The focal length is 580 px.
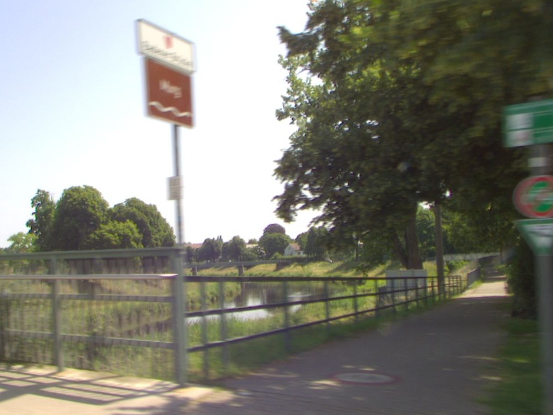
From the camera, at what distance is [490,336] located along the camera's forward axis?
34.9 ft

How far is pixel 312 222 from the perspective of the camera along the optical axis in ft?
54.2

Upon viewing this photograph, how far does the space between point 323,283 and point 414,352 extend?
2.00 m

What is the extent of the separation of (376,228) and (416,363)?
6.53 m

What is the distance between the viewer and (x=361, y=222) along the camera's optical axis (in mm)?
14875

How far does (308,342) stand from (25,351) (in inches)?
164

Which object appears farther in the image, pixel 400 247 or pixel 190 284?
pixel 400 247

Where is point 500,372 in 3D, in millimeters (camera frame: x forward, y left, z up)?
(6777, -2440, -1768)

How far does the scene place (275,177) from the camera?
1703 centimetres

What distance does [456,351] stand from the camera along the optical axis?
8403 mm

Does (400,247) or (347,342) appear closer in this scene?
(347,342)

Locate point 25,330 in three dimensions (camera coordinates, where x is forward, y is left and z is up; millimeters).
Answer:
(6303, 2912, -1371)

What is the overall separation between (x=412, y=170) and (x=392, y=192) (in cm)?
79

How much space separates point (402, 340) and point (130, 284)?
5.67 meters

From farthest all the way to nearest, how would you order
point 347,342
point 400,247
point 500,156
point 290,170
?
point 400,247
point 290,170
point 500,156
point 347,342

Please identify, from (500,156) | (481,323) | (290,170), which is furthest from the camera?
(290,170)

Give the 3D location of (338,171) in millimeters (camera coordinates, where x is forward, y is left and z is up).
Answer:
(15519, -1542, 871)

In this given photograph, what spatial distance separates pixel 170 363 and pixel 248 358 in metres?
31.6

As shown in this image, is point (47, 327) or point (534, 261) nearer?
point (47, 327)

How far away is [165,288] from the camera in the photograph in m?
5.45

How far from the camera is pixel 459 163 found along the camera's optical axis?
12353 mm

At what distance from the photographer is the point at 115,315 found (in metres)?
5.59

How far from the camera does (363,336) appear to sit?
10.4 metres
